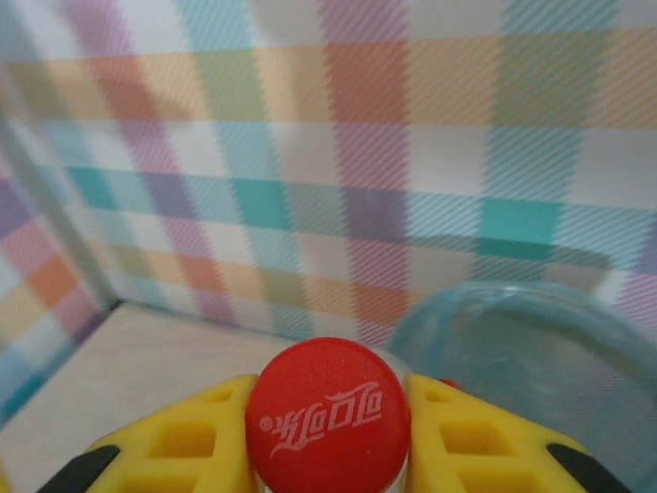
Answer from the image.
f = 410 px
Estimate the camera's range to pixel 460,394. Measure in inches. 3.1 in
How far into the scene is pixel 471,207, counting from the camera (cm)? 49.6 cm
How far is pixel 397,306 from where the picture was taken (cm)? 65.0 cm
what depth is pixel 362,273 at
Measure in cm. 63.0 cm
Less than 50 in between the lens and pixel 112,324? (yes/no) yes
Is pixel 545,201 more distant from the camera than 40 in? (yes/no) no
